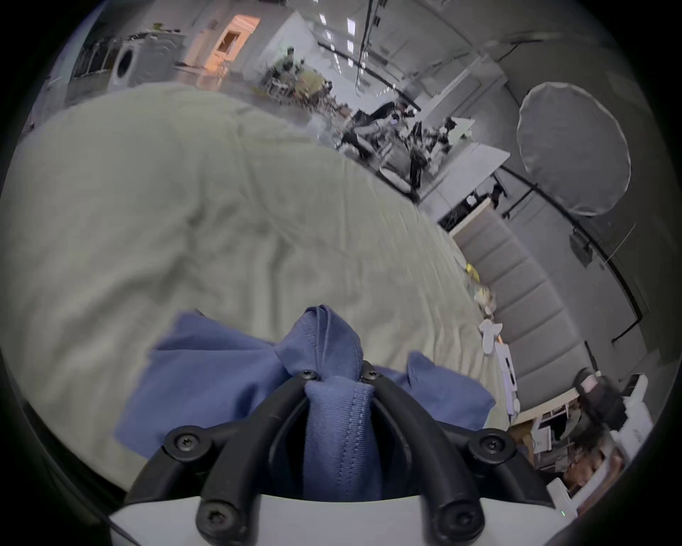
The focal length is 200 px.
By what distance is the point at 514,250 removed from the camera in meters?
0.770

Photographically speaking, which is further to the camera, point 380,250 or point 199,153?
point 380,250

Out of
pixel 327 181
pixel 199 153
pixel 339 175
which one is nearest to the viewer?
pixel 199 153

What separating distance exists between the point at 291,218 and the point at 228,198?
0.349ft

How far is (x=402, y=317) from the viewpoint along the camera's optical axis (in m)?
0.336

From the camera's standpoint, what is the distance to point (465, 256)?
3.426 feet

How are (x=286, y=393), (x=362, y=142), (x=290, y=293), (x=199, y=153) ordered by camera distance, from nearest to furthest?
(x=286, y=393)
(x=290, y=293)
(x=199, y=153)
(x=362, y=142)

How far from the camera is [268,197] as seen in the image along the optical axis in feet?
1.023

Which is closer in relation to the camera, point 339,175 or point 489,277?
point 339,175

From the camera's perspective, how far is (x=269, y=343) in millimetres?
175

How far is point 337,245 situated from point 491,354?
62.4 centimetres

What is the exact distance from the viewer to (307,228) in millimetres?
324

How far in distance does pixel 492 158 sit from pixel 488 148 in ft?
1.226

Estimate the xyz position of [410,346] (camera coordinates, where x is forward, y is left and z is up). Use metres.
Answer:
(0.305, -0.113, -0.119)

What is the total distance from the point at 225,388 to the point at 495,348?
830 mm

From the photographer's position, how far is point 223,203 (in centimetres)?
24.2

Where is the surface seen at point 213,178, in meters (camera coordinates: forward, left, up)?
(0.257, 0.203, 0.152)

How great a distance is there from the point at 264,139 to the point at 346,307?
51.5 cm

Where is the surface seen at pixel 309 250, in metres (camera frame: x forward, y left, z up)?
(0.295, 0.047, 0.034)

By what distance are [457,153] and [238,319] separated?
4303 mm

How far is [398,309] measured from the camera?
344 mm

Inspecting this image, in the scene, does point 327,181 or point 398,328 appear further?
point 327,181

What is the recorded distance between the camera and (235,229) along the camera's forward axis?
231 millimetres
